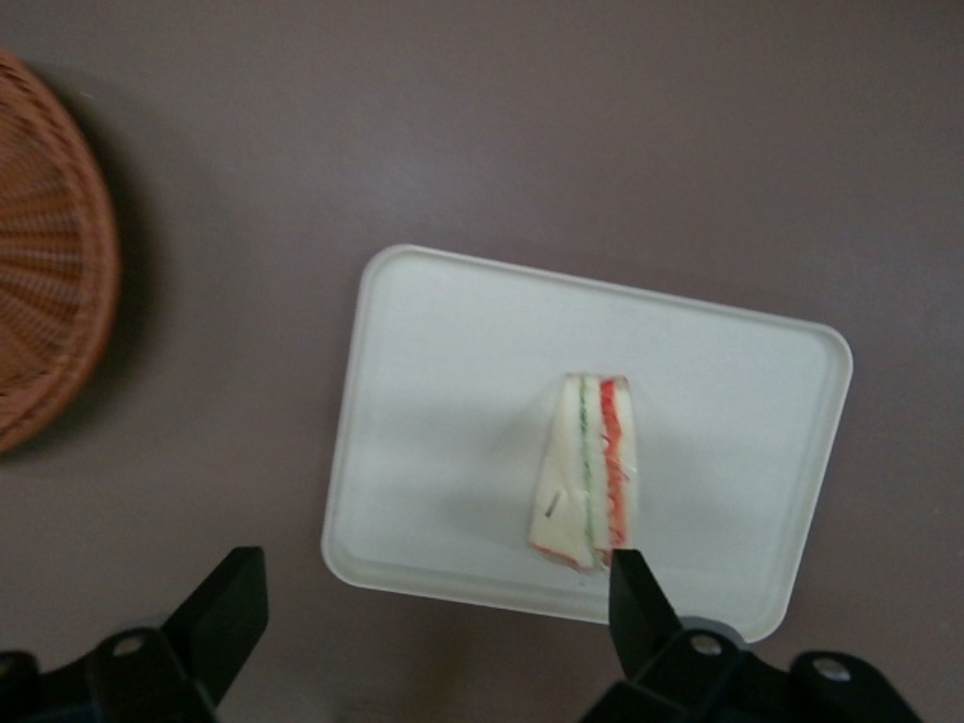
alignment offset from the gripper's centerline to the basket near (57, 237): Left by 283mm; up by 103mm
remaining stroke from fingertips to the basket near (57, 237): 261mm
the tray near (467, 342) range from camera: 440mm
